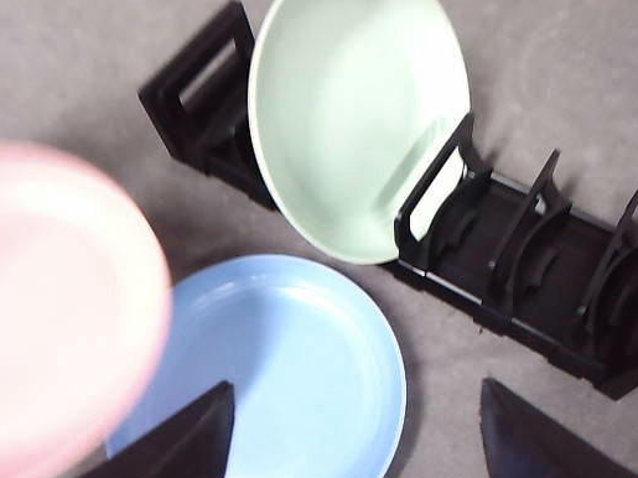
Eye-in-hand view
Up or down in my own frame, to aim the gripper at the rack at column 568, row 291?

Down.

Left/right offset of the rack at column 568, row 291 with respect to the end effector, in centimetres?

15.6 centimetres to the right.

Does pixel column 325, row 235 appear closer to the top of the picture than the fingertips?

Yes.

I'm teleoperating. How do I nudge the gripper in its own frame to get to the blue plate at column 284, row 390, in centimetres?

4.9 centimetres to the left, 15.1 centimetres down, 22.7 centimetres forward.

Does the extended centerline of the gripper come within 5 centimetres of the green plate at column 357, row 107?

Yes.

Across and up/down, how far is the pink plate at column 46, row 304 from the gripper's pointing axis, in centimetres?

18.9 centimetres to the left, 7.5 centimetres down.

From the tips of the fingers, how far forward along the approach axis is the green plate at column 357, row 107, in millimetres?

About 309 millimetres.

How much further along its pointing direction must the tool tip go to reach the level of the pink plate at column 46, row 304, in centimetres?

About 20.8 centimetres.

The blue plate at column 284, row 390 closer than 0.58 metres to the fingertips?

Yes.

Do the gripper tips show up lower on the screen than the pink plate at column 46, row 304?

Yes.

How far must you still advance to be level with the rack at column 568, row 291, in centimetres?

About 27.1 centimetres.

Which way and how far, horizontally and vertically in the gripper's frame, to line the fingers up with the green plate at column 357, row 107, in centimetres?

0.2 centimetres to the right, 3.3 centimetres up.

